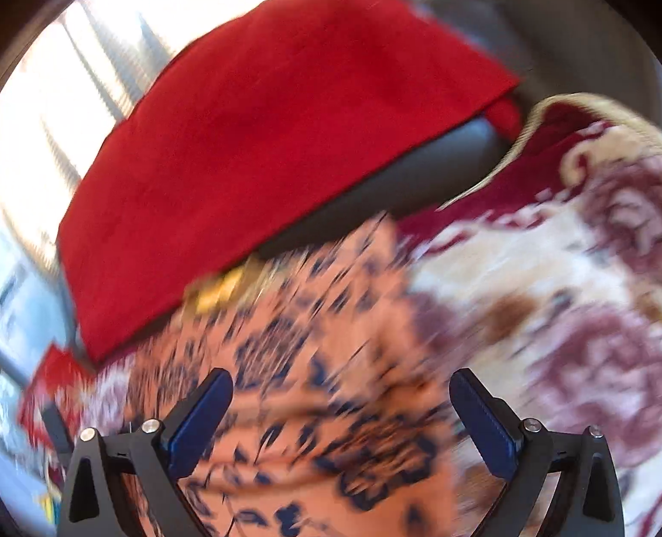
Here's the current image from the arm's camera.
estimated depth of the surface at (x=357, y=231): 26.1 cm
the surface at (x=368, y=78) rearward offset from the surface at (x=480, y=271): 10.6 cm
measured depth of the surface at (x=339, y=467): 11.4 cm
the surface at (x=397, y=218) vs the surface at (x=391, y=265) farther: the surface at (x=397, y=218)
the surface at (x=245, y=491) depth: 11.7 cm
